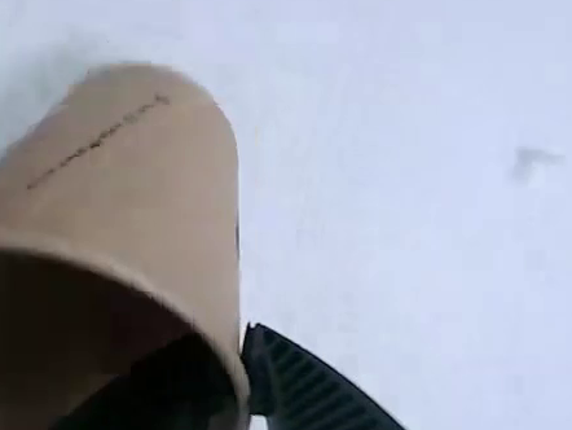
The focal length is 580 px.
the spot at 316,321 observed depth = 21 centimeters
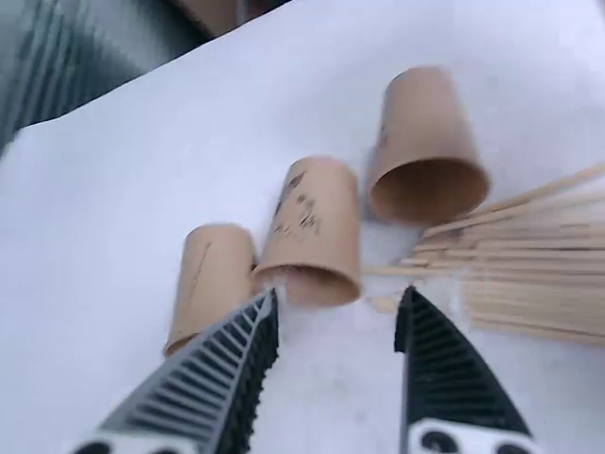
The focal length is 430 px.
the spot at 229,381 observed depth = 9 centimeters
